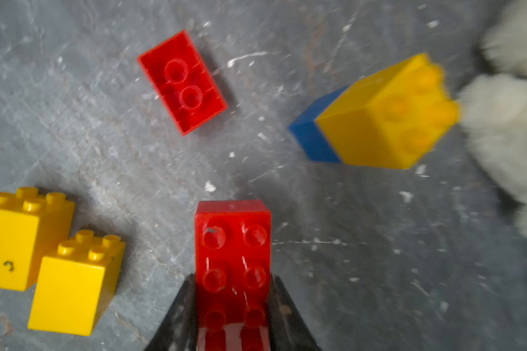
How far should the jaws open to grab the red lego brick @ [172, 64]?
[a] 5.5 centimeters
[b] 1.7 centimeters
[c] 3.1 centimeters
c

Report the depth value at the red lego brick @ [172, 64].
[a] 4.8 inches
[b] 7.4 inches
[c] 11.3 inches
a

